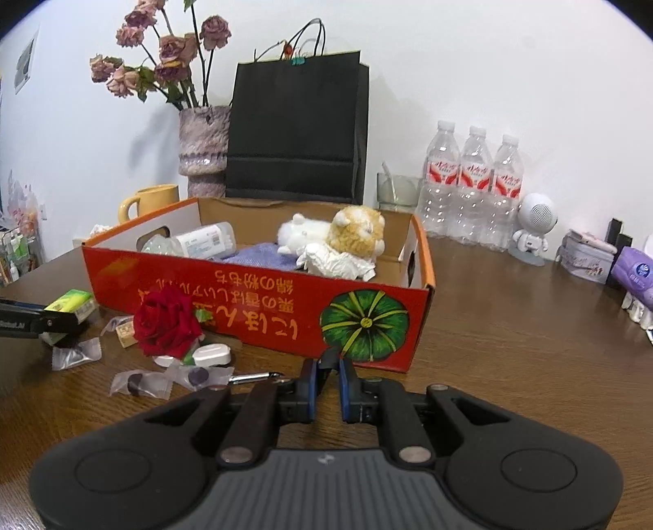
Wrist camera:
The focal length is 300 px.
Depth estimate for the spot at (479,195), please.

about 47.9 centimeters

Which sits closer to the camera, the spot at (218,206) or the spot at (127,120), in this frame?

the spot at (218,206)

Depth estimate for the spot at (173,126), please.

about 64.7 centimeters

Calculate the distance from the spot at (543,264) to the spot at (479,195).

about 18.4 centimeters

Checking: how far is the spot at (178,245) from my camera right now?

about 29.5 centimeters

